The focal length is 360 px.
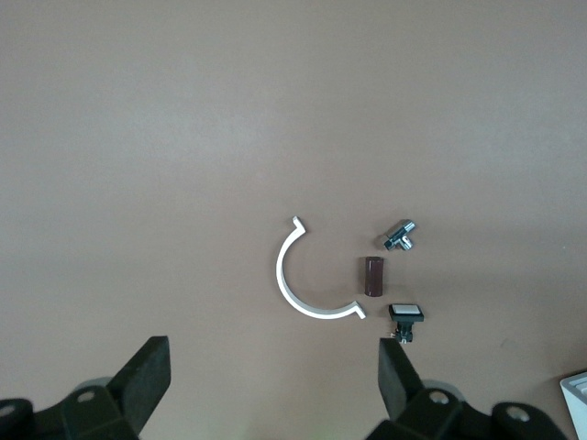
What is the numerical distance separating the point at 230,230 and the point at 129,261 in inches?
7.37

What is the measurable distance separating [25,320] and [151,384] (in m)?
0.676

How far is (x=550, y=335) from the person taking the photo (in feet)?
1.939

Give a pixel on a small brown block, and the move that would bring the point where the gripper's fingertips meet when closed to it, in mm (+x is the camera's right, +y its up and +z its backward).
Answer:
[372,277], offset (133, -23, -405)

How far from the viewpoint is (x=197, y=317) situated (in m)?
0.619

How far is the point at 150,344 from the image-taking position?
14.3 centimetres

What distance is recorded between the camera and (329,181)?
0.574 metres

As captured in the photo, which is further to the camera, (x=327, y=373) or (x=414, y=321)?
(x=327, y=373)

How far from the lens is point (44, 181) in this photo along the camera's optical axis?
1.967 ft

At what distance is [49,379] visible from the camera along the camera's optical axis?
0.652 meters

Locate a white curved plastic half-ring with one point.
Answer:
(282, 279)

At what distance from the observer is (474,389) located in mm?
611

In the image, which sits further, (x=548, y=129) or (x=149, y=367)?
(x=548, y=129)

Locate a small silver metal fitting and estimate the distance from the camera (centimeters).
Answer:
(401, 235), 56.4 centimeters

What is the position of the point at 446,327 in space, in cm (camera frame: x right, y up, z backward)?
(25.3, -17.6, -59.8)

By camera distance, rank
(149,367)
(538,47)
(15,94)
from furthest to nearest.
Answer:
(15,94), (538,47), (149,367)

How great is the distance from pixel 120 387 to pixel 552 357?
0.709 meters

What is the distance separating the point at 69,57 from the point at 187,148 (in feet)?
0.783

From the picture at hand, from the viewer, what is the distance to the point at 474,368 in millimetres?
606

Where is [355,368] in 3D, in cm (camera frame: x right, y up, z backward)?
(10.3, -25.3, -61.7)

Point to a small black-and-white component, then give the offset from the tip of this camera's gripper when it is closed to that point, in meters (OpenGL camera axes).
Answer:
(404, 316), offset (0.184, -0.086, -0.403)
